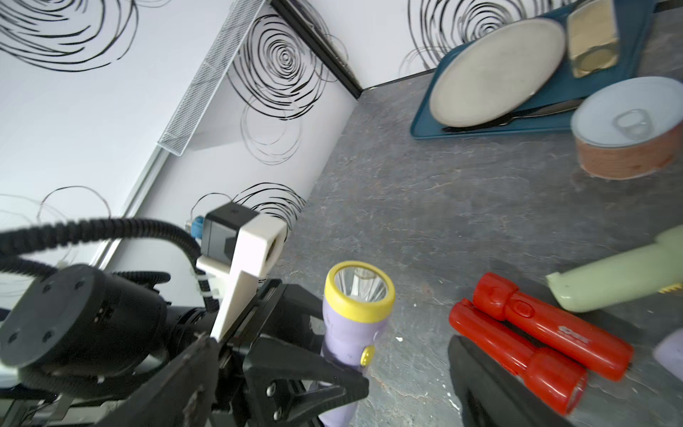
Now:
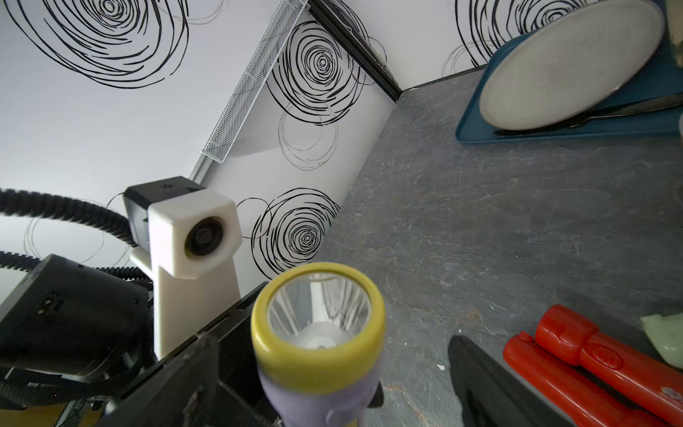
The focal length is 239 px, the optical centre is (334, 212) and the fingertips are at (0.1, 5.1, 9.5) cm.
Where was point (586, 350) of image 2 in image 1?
[509, 306]
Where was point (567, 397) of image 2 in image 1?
[496, 346]
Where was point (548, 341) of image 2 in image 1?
[482, 303]
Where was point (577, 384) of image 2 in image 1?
[504, 335]
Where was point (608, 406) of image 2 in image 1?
[523, 348]
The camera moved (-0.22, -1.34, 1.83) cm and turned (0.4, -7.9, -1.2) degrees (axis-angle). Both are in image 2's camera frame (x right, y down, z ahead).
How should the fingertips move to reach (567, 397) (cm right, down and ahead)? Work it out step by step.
Same point in image 1: (496, 346)
Lens distortion: small
Without the rotation = (496, 346) rotated by (-0.4, 7.9, 1.2) degrees = (547, 368)
Disparity in y = 368 - 397 = -29 px
Pixels from centre = 368 - 212 = 156 px
Depth = (focal length · move down - pixels from centre · move ahead) / disparity = (239 · (-1.34) - 156 · 1.83) / (-29) = (-320.26 - 285.48) / (-29) = -605.74 / (-29) = 20.9 cm
Right of the camera ≈ 20.5 cm
Down from the camera ≈ 15.2 cm
From the fingertips = (right, down, depth) - fingertips = (20.5, 15.2, 20.9) - (0.1, 5.1, 9.5) = (20.4, 10.1, 11.4) cm
Between the fingers? no
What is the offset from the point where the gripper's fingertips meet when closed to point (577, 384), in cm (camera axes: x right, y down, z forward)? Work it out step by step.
Same point in image 1: (504, 335)
Lens distortion: small
Without the rotation = (504, 335) rotated by (-0.4, 7.9, 1.2) degrees = (557, 356)
Disparity in y = 356 - 384 = -28 px
Pixels from centre = 356 - 212 = 144 px
Depth = (focal length · move down - pixels from centre · move ahead) / disparity = (239 · (-1.34) - 144 · 1.83) / (-28) = (-320.26 - 263.52) / (-28) = -583.78 / (-28) = 20.8 cm
Right of the camera ≈ 21.3 cm
Down from the camera ≈ 14.0 cm
From the fingertips = (right, down, depth) - fingertips = (21.3, 14.0, 20.8) - (0.1, 5.1, 9.5) = (21.2, 8.9, 11.3) cm
Between the fingers? no
